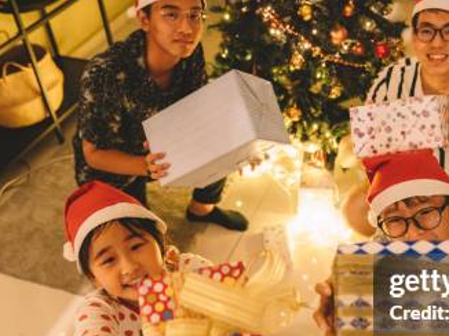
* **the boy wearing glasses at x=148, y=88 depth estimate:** 5.6 feet
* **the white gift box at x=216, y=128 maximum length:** 1.0 feet
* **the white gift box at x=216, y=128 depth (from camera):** 4.7 feet
